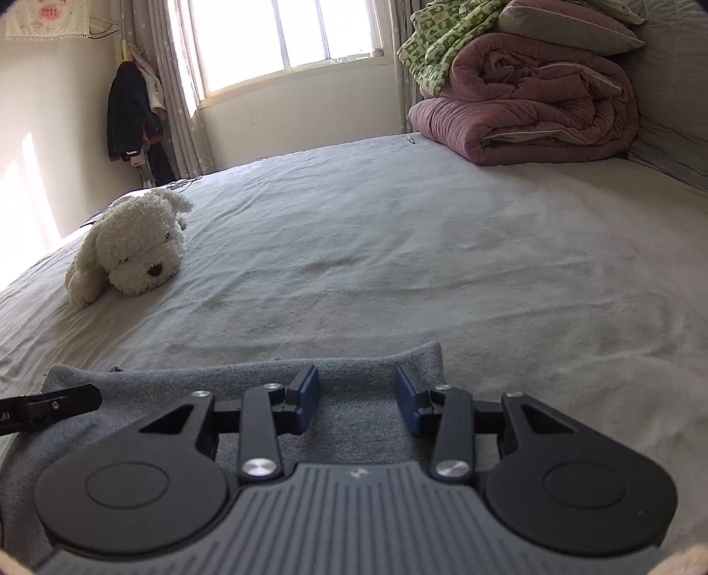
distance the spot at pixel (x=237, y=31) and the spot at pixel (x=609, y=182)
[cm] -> Straight line: 254.7 cm.
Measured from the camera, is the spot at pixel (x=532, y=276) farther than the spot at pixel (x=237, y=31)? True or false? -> false
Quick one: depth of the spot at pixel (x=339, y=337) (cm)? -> About 22.4 cm from the camera.
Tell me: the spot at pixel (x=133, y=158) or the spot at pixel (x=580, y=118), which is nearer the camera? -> The nearer one is the spot at pixel (x=580, y=118).
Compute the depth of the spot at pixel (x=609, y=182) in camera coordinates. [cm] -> 40.7 cm from the camera.
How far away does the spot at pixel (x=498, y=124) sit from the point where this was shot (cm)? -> The depth is 54.9 cm.
